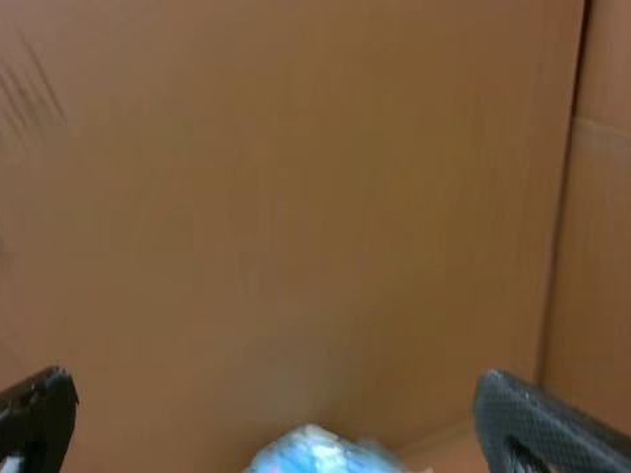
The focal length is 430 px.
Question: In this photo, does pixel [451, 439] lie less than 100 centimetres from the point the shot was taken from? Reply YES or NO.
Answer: YES

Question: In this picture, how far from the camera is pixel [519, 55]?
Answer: About 45.1 centimetres

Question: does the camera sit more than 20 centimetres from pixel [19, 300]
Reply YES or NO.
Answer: YES

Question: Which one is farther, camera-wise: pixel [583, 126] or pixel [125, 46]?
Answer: Pixel [583, 126]

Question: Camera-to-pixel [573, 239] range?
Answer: About 57.1 centimetres

